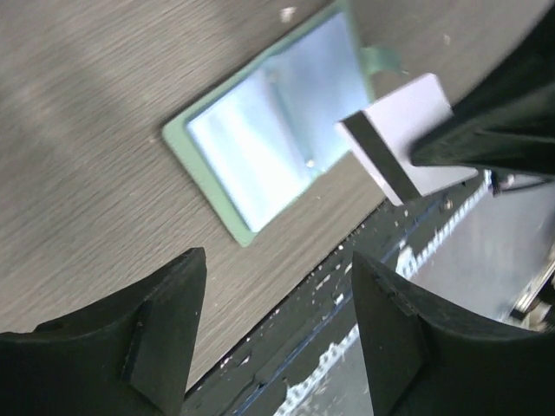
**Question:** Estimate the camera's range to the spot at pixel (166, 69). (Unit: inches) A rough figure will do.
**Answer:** Looking through the camera, the spot at pixel (166, 69) is about 8 inches away.

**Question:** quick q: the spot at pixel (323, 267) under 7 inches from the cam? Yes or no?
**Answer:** no

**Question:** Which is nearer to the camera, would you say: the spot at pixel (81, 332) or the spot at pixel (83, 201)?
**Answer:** From the camera's viewpoint, the closer of the spot at pixel (81, 332) and the spot at pixel (83, 201) is the spot at pixel (81, 332).

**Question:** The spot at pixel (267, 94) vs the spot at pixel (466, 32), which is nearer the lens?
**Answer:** Between the spot at pixel (466, 32) and the spot at pixel (267, 94), the nearer to the camera turns out to be the spot at pixel (267, 94).

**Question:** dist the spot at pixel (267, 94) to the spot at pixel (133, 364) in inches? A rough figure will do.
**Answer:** The distance of the spot at pixel (267, 94) from the spot at pixel (133, 364) is about 8 inches.

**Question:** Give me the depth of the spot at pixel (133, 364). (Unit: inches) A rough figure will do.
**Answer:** Along the camera's viewing axis, the spot at pixel (133, 364) is 3 inches out.

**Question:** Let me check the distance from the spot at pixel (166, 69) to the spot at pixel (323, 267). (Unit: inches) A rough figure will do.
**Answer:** The real-world distance between the spot at pixel (166, 69) and the spot at pixel (323, 267) is approximately 8 inches.

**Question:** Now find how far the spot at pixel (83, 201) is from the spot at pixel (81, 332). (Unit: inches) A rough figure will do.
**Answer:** A straight line from the spot at pixel (81, 332) to the spot at pixel (83, 201) would be 6 inches long.

